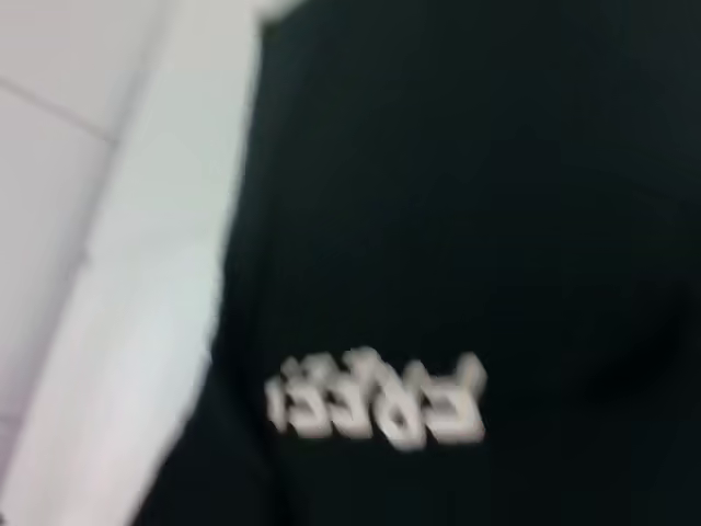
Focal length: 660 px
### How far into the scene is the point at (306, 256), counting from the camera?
roughly 20.0 in

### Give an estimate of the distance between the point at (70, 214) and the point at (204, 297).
roughly 14.4 in

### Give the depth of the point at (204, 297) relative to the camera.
roughly 23.1 in

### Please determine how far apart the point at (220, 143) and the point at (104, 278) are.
roughly 8.4 in

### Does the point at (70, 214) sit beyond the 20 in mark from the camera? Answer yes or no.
yes

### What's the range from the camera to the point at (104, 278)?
roughly 29.5 in

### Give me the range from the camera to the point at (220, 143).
roughly 26.9 in

